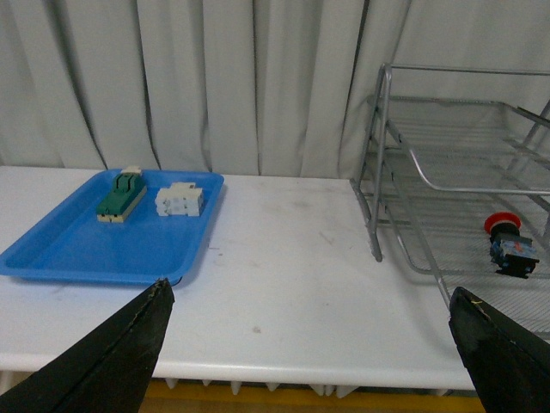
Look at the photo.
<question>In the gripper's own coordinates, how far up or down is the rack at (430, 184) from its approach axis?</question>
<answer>You'd move 3.9 in down.</answer>
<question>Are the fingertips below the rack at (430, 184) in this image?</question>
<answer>Yes.</answer>
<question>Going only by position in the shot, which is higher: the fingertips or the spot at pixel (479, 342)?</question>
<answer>The fingertips are higher in the shot.</answer>
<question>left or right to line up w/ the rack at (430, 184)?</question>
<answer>The answer is right.</answer>
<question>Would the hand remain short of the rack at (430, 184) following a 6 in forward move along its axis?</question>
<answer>yes</answer>
